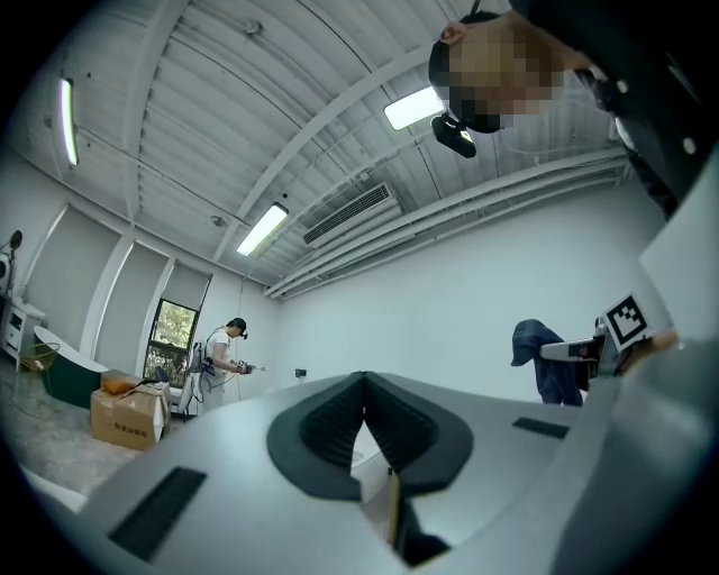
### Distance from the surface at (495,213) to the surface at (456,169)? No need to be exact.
0.6m

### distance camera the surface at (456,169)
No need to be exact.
1.3m

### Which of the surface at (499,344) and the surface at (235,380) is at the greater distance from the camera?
the surface at (235,380)

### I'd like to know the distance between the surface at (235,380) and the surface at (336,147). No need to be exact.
3.6m

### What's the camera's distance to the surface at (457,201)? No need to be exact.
1.3m

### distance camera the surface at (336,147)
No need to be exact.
1.2m

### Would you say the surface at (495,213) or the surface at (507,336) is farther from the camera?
the surface at (495,213)

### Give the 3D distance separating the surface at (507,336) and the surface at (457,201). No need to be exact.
1.2m

